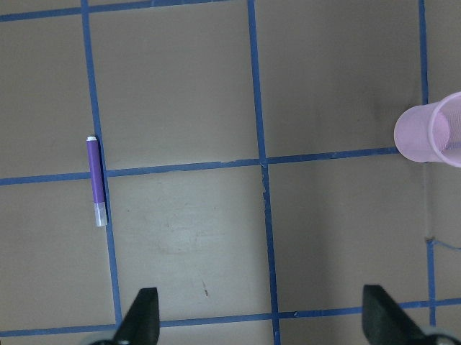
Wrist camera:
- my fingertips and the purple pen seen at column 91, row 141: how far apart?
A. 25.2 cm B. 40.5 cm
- B. 40.5 cm
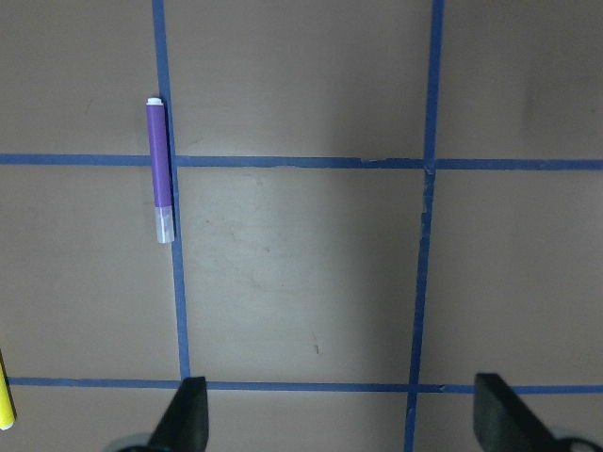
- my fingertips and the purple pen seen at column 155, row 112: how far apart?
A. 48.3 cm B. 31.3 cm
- B. 31.3 cm
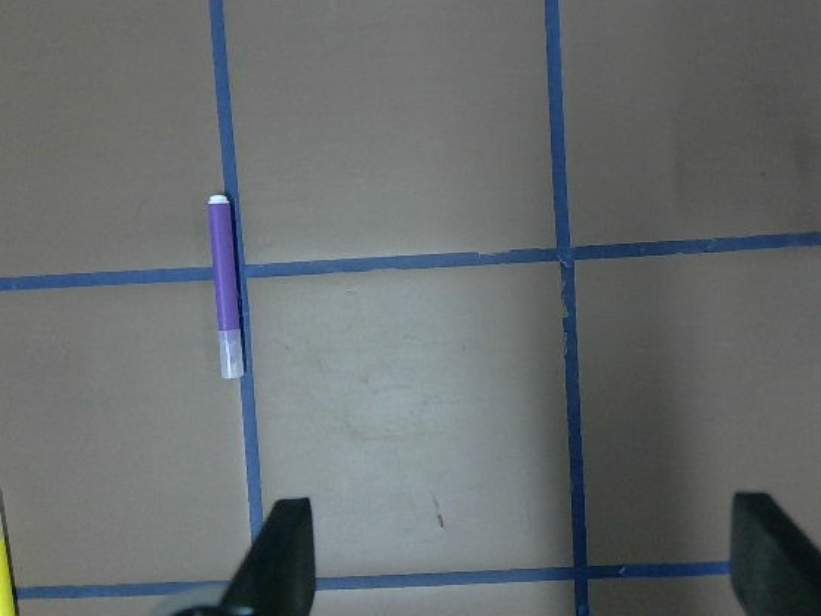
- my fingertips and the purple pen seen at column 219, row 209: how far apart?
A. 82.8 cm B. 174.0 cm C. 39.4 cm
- C. 39.4 cm
